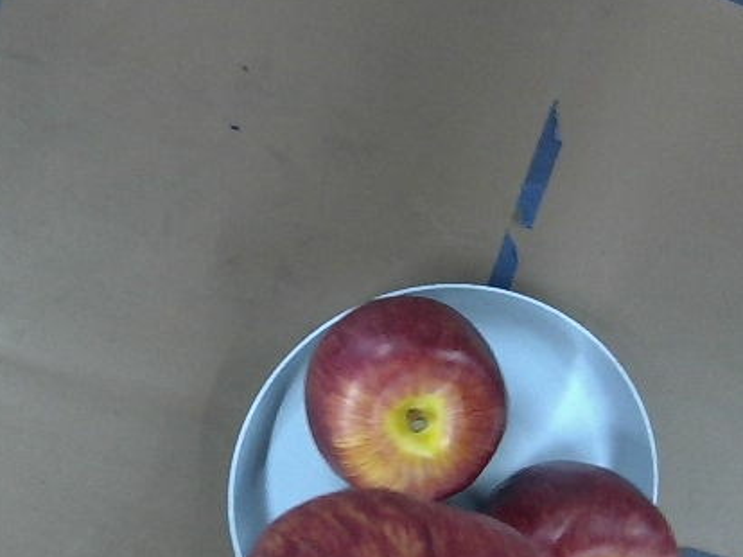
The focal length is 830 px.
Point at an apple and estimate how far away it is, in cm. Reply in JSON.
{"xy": [406, 396], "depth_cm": 29.2}
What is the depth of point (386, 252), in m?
0.35
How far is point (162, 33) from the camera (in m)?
0.34
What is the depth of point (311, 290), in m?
0.36
